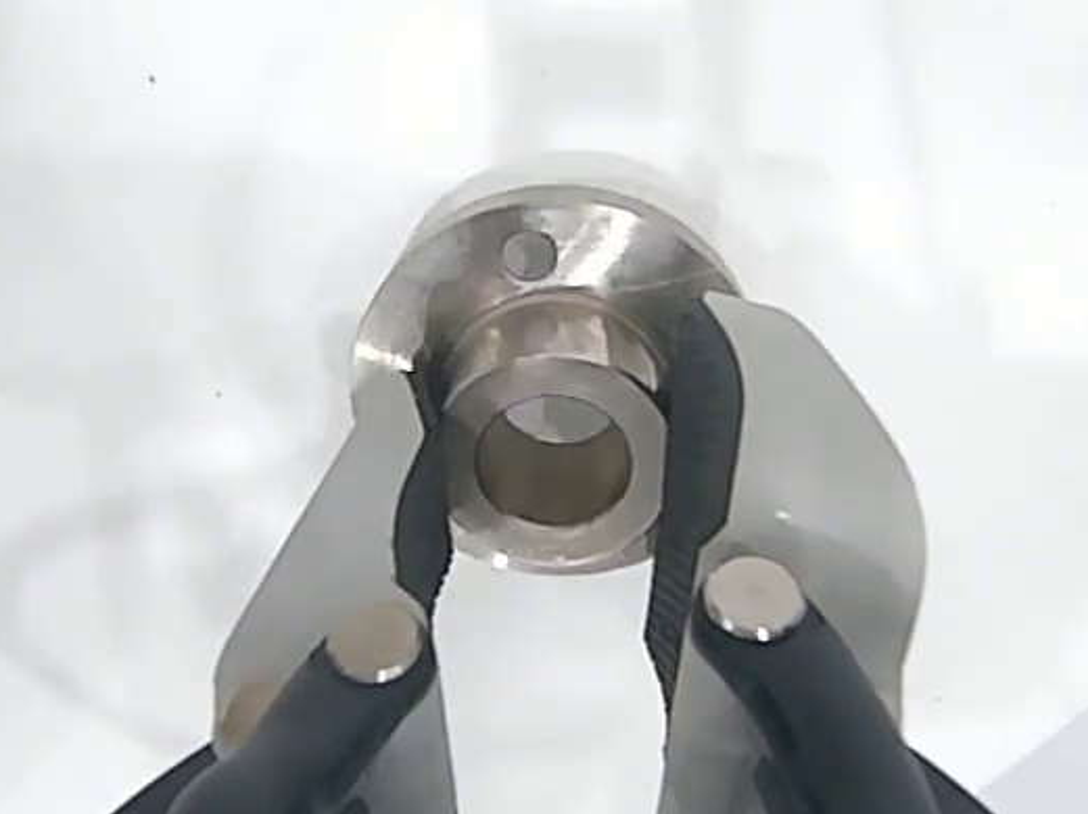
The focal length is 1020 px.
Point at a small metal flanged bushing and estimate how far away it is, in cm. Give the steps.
Pixel: (535, 305)
Edge pixels: (468, 550), (587, 185)
Span in the image = √((587 - 468)² + (550 - 185)²) = 384 px
Physical span ≈ 5.0 cm
Depth = focal length × physical span / span in the image = 1020 × 5.0 / 384 = 13.3 cm
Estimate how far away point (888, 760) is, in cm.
7.4
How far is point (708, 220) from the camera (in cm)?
13.8
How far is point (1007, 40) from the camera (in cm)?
12.7
